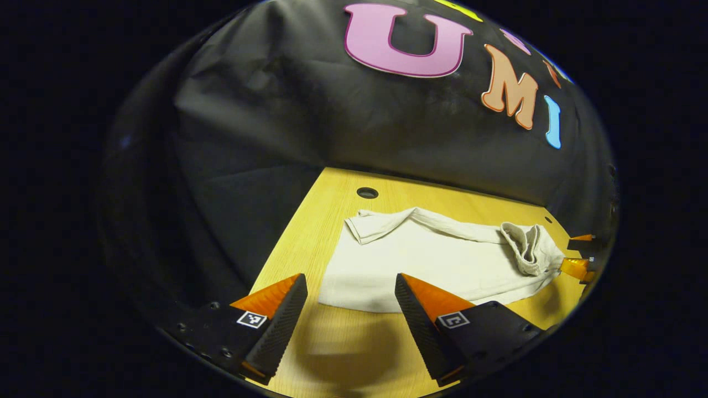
The spot at pixel (253, 309) or the spot at pixel (499, 222): which one is nearer the camera?
The spot at pixel (253, 309).
Calculate the distance from the spot at pixel (285, 246) to the spot at pixel (253, 309).
7.6 inches.
Report the depth value at the spot at pixel (321, 242).
11.2 inches.
I'd like to know the distance between the spot at pixel (459, 291) and the spot at pixel (386, 131).
16.7 inches.
Guess how far the spot at pixel (459, 291) is from the lens.
8.1 inches.
Say the depth of the spot at pixel (285, 246).
10.4 inches.
